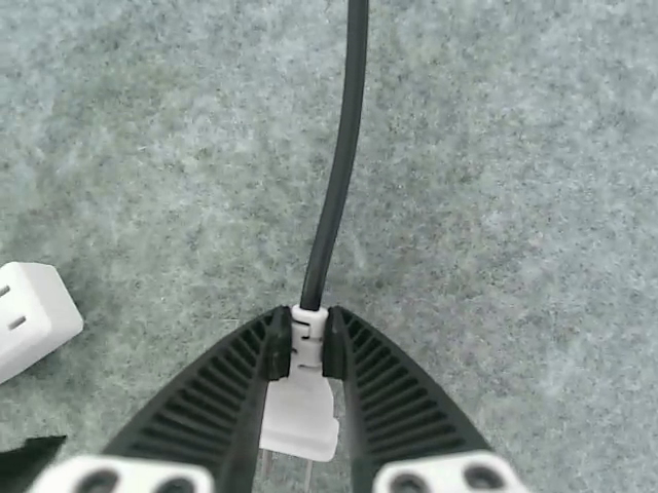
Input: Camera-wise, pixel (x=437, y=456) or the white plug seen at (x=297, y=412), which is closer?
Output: Pixel (x=437, y=456) is closest.
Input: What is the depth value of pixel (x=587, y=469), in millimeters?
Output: I'd estimate 176 millimeters.
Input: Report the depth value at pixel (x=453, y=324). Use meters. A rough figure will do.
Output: It's roughly 0.18 meters from the lens.
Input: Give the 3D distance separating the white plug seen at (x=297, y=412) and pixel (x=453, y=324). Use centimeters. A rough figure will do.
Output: Roughly 8 centimeters in a straight line.
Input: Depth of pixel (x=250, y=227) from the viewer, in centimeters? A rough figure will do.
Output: Its depth is about 18 centimeters.
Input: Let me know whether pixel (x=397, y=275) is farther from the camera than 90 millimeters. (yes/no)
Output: yes
